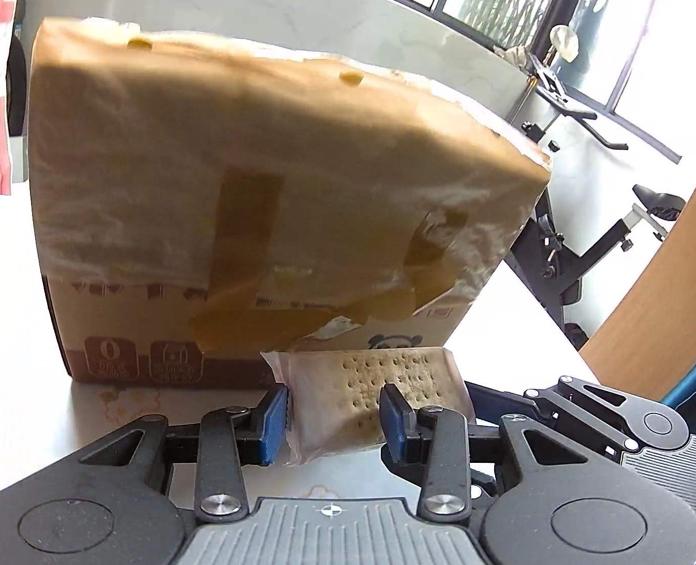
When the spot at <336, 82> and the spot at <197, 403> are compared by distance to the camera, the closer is the spot at <336, 82>.
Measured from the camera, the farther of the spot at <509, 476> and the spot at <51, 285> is the spot at <51, 285>.
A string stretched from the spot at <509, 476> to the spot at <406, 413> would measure 1.6 inches.
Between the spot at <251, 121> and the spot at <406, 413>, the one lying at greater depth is the spot at <251, 121>.
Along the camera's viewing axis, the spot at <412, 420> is 4.2 inches out.
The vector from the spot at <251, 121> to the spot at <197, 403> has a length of 7.2 inches.
